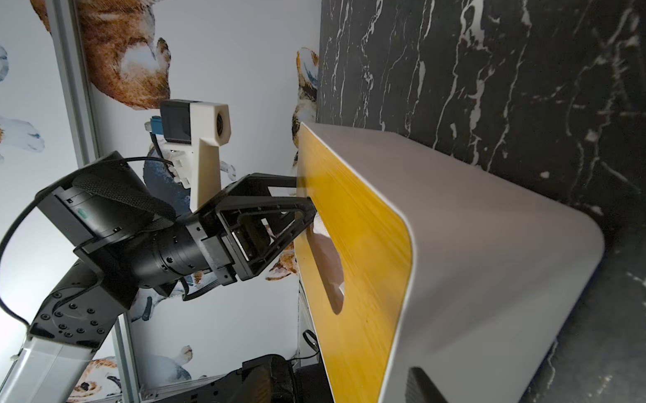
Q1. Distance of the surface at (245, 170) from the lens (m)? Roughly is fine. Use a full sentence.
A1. From the viewpoint of this photo, the surface at (245, 170) is 0.63 m away.

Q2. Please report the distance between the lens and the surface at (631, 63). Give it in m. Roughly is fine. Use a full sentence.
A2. The surface at (631, 63) has a depth from the camera of 0.11 m.

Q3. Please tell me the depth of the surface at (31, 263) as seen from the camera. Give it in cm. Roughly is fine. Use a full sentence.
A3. From where the picture was taken, the surface at (31, 263) is about 57 cm away.

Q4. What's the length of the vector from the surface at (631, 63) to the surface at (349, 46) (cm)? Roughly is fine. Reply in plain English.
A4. Straight-line distance, the surface at (631, 63) to the surface at (349, 46): 34 cm.

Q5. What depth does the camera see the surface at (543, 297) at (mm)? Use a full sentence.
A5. The estimated depth of the surface at (543, 297) from the camera is 112 mm.

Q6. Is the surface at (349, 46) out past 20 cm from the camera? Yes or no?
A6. yes

